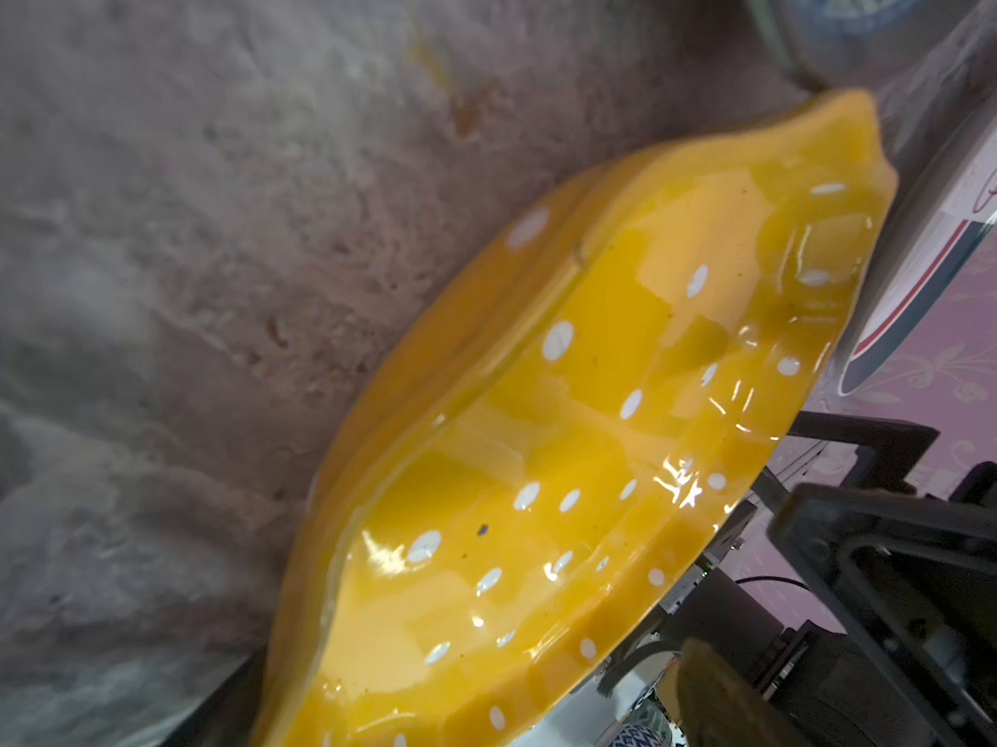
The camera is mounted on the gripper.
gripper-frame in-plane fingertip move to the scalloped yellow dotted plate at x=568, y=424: Right 2.0 centimeters, then up 3.7 centimeters.
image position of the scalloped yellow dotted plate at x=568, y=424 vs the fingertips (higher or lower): Higher.
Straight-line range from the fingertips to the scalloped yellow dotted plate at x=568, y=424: 5.2 centimeters.
